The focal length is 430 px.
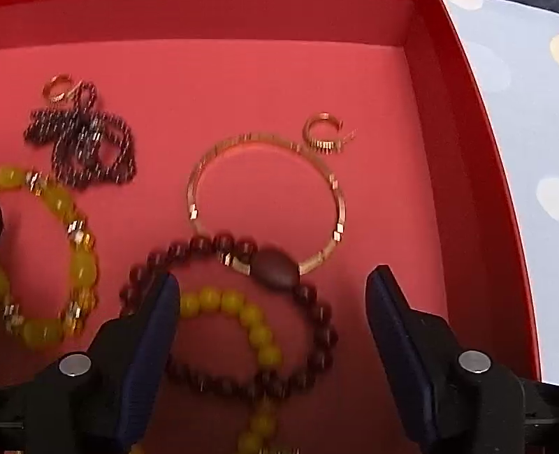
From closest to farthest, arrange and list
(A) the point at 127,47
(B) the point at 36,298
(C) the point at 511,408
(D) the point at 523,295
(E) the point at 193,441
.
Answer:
(C) the point at 511,408 → (D) the point at 523,295 → (E) the point at 193,441 → (B) the point at 36,298 → (A) the point at 127,47

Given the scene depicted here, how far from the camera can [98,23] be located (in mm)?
188

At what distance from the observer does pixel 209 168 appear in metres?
0.166

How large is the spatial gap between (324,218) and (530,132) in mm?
113

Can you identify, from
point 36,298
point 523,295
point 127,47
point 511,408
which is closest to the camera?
point 511,408

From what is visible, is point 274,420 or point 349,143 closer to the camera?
point 274,420

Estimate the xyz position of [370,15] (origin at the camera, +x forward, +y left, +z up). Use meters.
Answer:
(0.183, -0.044, 0.098)

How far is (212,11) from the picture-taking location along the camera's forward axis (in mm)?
184

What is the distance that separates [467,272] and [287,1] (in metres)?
0.140

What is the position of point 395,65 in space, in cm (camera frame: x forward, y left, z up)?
(19.3, -5.6, 7.6)

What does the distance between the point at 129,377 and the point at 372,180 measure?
11.7 cm

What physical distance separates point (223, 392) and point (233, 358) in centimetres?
1.2

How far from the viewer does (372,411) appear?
12.5 centimetres

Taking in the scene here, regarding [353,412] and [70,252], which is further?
[70,252]

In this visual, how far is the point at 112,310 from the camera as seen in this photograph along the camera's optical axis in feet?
0.456

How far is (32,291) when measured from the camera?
0.460 feet

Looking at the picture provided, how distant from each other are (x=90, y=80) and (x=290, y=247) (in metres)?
0.127

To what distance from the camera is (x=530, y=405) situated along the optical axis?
0.071 meters

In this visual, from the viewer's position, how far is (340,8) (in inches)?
7.12

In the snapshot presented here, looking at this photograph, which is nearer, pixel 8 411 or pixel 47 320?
pixel 8 411

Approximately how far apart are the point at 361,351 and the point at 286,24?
0.489ft

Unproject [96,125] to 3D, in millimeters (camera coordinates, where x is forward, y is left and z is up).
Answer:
(166, 76, 41)

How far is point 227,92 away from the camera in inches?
7.23
